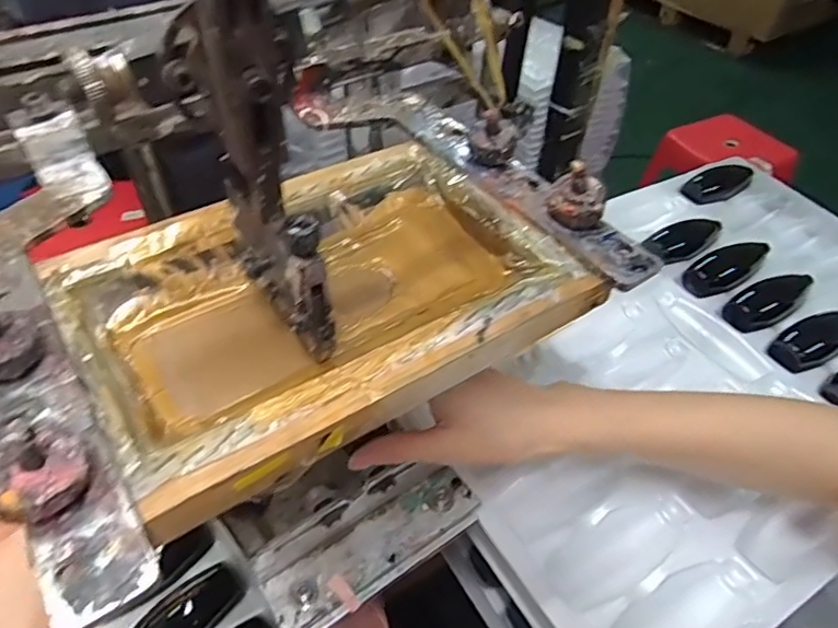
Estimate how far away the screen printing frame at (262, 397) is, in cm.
31.2
